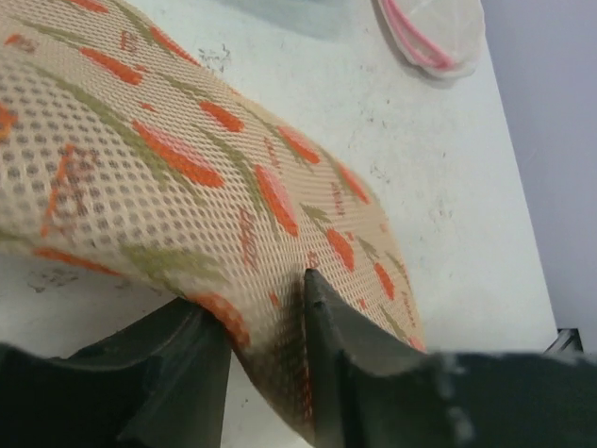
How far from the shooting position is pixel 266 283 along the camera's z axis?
118 millimetres

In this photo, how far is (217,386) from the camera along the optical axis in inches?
4.13

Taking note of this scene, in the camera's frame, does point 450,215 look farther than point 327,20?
Yes

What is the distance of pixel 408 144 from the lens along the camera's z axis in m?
0.427

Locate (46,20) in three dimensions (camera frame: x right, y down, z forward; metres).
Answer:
(-0.075, -0.061, 0.118)

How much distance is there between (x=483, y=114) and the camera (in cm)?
57.2

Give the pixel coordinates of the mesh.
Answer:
(165, 167)

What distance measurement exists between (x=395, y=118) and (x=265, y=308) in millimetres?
347

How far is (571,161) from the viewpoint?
61.8cm

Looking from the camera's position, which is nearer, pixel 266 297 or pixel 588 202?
pixel 266 297

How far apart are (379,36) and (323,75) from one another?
119 millimetres

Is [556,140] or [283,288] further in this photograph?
[556,140]

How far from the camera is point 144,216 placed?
0.292 feet

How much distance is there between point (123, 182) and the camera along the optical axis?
0.088 meters

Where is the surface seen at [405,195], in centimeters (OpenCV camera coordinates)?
(10.4, -2.8, 40.5)

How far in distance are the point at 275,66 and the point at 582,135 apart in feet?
1.693

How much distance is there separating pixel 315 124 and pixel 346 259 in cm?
17.9

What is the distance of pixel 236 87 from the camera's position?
11.26 inches
